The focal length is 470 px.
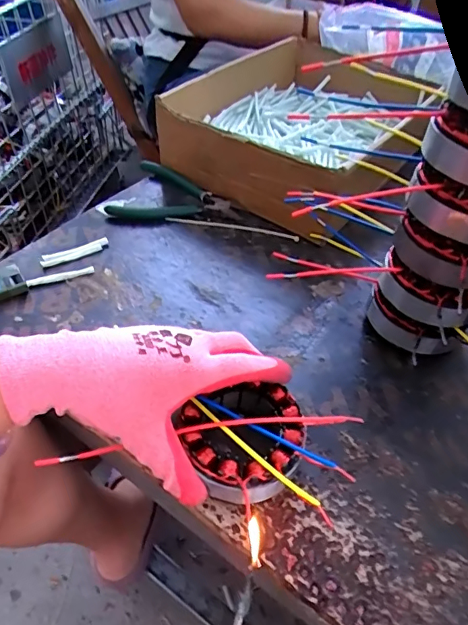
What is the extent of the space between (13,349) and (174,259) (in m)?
0.24

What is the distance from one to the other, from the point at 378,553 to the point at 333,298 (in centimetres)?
22.9

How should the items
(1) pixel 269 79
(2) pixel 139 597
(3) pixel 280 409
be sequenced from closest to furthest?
(3) pixel 280 409 → (1) pixel 269 79 → (2) pixel 139 597

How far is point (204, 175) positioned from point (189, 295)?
6.98 inches

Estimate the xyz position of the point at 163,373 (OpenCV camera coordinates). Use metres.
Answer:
(-0.041, 0.036, 0.273)

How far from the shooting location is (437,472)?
13.30 inches

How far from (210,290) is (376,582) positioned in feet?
0.88

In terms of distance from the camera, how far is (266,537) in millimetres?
299

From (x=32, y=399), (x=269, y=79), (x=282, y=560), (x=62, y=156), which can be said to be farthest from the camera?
(x=62, y=156)

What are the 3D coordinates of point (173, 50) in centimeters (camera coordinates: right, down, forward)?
(-11.8, -51.4, 91.8)

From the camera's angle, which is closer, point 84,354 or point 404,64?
point 84,354

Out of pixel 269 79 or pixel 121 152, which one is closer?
pixel 269 79

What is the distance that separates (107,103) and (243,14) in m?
0.51

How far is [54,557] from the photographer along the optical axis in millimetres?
773

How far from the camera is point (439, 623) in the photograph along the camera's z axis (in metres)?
0.27

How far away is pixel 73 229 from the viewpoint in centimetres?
49.1

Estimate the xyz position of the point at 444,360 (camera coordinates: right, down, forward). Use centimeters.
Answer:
(18.3, 4.2, 40.9)

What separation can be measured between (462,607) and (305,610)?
3.76 inches

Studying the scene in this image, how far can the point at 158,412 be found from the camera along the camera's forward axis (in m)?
0.28

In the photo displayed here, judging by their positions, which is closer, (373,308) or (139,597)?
(373,308)

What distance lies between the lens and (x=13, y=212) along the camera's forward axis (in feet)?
3.20

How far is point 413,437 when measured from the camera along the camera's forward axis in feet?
1.17

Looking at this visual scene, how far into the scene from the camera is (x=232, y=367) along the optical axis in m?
0.30
